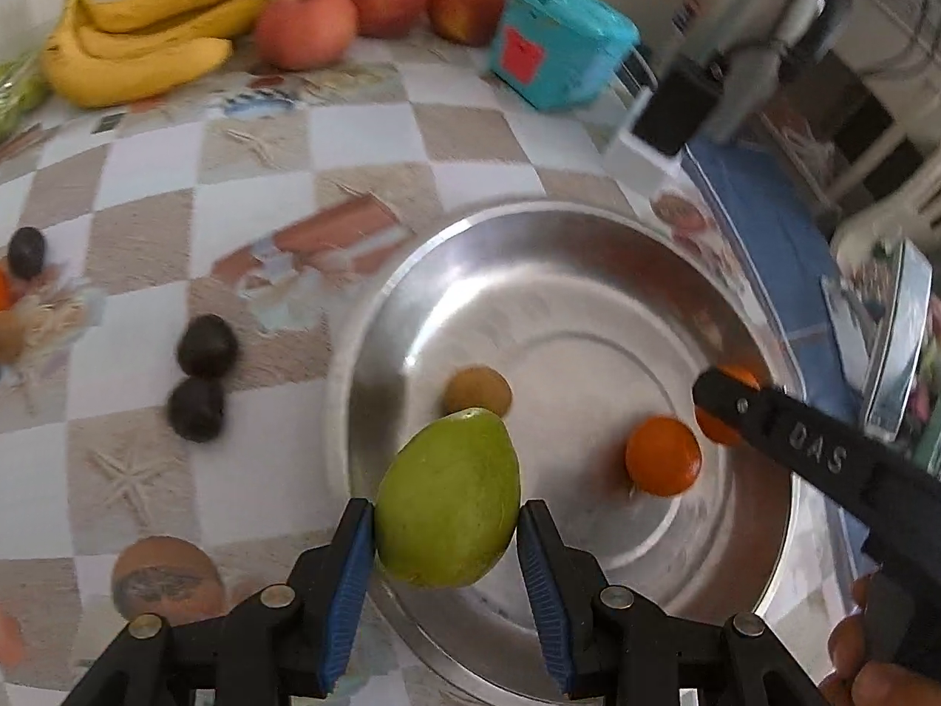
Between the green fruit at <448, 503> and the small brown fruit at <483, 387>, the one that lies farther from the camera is the small brown fruit.
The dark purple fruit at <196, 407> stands 2 cm high.
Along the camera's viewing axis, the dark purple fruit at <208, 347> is 16 cm out.
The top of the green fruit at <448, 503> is 8 cm above the table.
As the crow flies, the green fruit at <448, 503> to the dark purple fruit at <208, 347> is 12 cm.
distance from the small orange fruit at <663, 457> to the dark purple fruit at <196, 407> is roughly 19 cm
